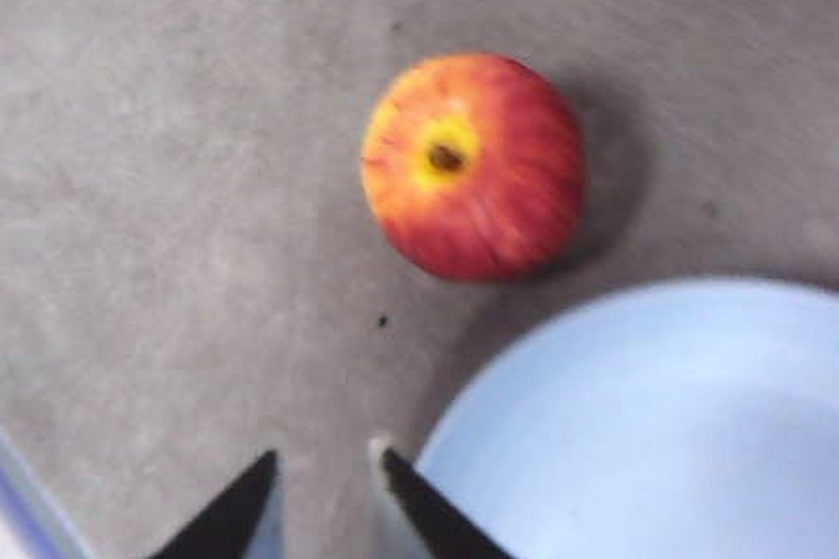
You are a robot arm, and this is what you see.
**To tap the apple on the edge nearest to the gripper, which edge should the gripper aim for, left or right as seen by the camera?**
left

**Which side of the frame, left or right, holds the plate at x=697, y=461?**
right

